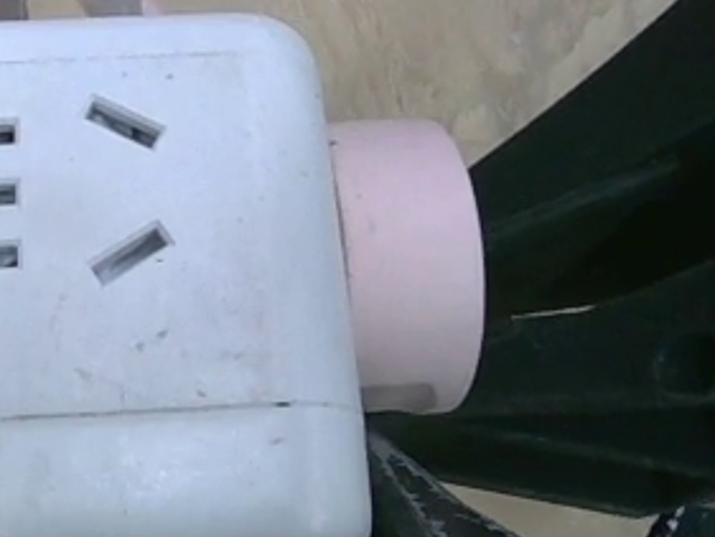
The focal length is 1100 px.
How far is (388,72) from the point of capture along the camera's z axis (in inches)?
13.43

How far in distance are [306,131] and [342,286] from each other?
0.053ft

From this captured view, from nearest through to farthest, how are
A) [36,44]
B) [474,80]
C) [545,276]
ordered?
[36,44]
[545,276]
[474,80]

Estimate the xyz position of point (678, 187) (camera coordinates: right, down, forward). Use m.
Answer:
(0.044, -0.012, 0.165)

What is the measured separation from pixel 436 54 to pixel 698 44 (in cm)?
20.1

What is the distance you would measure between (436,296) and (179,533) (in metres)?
0.042

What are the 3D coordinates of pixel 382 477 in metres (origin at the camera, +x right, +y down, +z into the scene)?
(0.002, 0.024, 0.129)

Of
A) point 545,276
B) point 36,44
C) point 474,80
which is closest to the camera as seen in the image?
point 36,44

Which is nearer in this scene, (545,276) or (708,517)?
(545,276)

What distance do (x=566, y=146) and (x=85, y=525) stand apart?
0.100 m

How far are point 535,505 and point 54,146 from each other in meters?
0.272

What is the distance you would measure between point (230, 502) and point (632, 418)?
101 mm

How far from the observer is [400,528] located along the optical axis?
0.114 metres

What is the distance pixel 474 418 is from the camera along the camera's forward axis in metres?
0.176

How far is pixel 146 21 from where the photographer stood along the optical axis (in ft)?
0.360

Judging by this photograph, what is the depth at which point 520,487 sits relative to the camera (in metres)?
0.194

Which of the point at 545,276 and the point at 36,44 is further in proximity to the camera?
the point at 545,276

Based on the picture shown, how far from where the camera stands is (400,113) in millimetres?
341

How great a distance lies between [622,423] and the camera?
0.181 m

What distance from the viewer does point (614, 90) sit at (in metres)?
0.163

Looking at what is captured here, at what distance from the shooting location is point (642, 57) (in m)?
0.160

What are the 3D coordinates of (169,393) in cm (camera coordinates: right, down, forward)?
(-1.7, 1.1, 9.7)

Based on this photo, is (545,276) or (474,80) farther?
(474,80)
